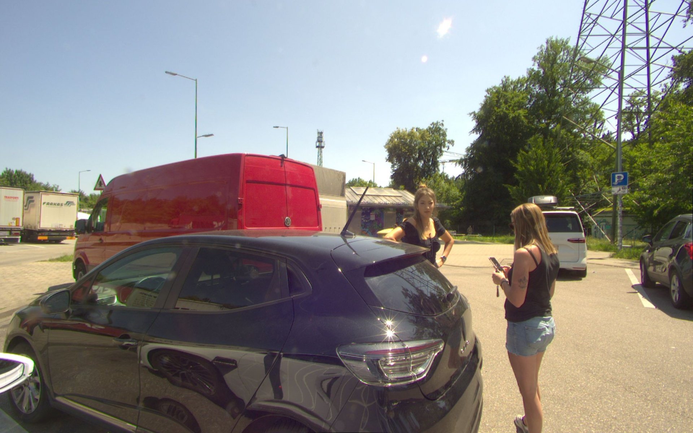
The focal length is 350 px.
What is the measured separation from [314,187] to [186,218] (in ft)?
6.93

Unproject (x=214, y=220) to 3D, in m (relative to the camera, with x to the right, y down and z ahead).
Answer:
(-1.92, -0.03, 5.13)

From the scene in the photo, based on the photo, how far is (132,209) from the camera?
22.0 ft

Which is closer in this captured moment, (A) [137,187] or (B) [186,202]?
(B) [186,202]

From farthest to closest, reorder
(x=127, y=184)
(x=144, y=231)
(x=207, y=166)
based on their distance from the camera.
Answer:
(x=127, y=184)
(x=144, y=231)
(x=207, y=166)

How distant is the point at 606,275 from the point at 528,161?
25734mm

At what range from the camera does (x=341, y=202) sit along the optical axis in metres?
9.38

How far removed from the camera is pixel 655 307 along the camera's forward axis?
6471 millimetres

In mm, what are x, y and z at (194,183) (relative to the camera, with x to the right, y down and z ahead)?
(-2386, -602, 5525)

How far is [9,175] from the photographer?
218 ft

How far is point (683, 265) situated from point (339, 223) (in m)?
6.80

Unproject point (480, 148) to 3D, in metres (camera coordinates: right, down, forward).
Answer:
(19.04, -10.32, 50.69)

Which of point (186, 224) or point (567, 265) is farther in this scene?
point (186, 224)

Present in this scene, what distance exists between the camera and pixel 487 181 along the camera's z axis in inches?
1912

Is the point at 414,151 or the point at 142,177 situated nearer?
the point at 142,177

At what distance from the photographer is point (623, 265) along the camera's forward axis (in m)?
13.0

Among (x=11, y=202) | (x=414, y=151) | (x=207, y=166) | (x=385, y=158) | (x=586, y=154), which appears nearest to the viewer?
(x=207, y=166)

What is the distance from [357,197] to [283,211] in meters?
24.0

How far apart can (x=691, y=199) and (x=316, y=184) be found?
1645 cm

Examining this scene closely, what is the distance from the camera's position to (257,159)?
204 inches

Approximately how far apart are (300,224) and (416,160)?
199 feet

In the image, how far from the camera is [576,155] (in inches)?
1893

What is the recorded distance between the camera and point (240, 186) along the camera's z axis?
16.2 ft
